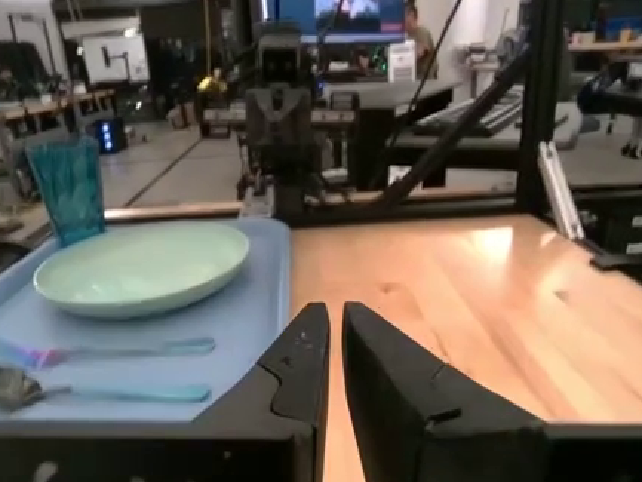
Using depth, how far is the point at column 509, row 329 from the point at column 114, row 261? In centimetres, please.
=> Around 47 centimetres, point to point.
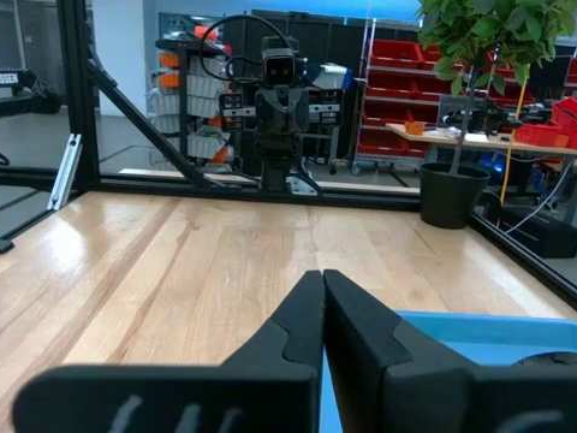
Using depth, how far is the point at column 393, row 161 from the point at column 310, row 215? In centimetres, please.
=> Around 435 centimetres, point to point.
